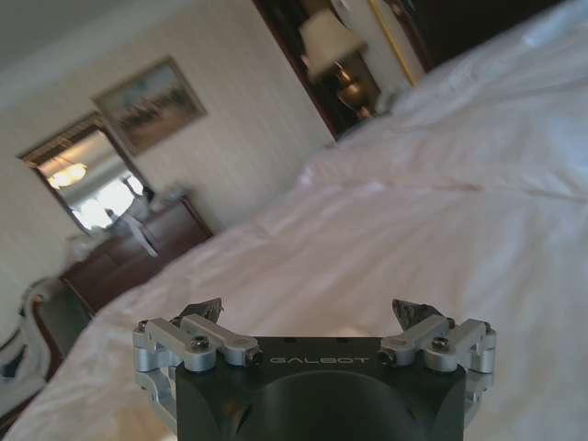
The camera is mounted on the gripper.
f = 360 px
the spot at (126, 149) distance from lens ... 327.8 cm
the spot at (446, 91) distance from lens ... 138.9 cm
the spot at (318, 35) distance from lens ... 224.0 cm
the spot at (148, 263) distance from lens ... 296.4 cm
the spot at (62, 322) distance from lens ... 279.5 cm
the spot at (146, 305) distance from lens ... 118.2 cm
